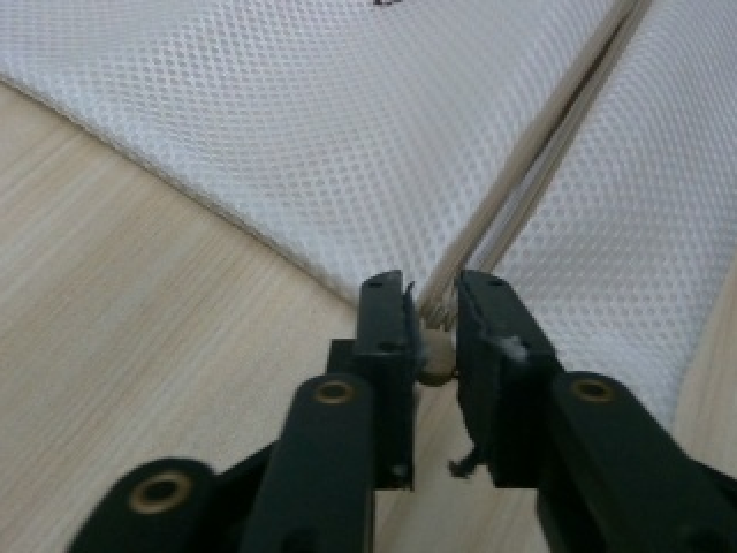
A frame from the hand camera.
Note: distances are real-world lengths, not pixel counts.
Distance (point 70,418, point 54,141): 3.6 inches.
point 72,266 camera range: 5.8 inches.
farther item, point 70,418 vs point 249,58: Point 249,58.
closer: point 443,72 or point 173,406: Point 173,406.
distance from camera to point 54,141: 6.6 inches.
point 127,77 z distance from camera: 7.1 inches.
true distance point 249,58 to point 72,266: 3.8 inches.
